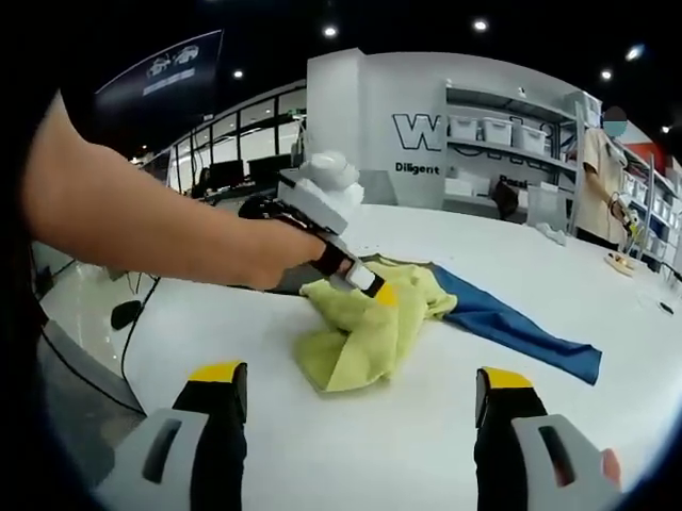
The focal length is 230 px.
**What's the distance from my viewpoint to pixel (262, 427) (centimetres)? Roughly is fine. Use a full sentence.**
Pixel (262, 427) lies at roughly 17 cm from the camera.

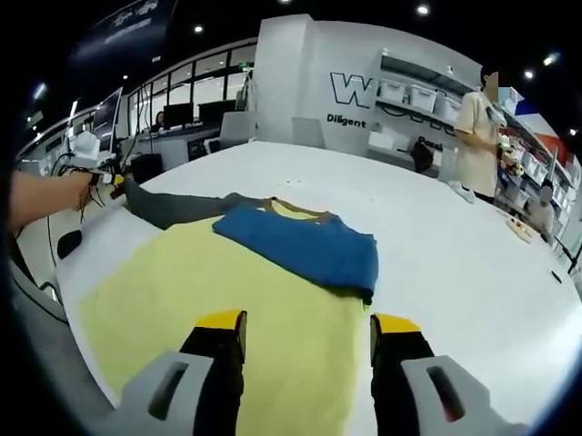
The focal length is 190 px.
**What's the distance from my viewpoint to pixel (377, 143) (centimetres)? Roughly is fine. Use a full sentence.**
Pixel (377, 143) lies at roughly 176 cm from the camera.

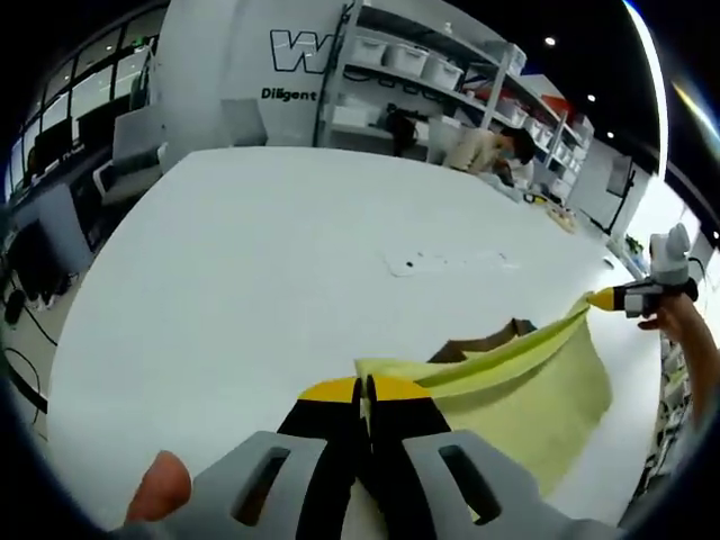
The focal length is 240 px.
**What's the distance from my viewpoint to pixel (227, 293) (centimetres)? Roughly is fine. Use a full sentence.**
Pixel (227, 293) lies at roughly 22 cm from the camera.

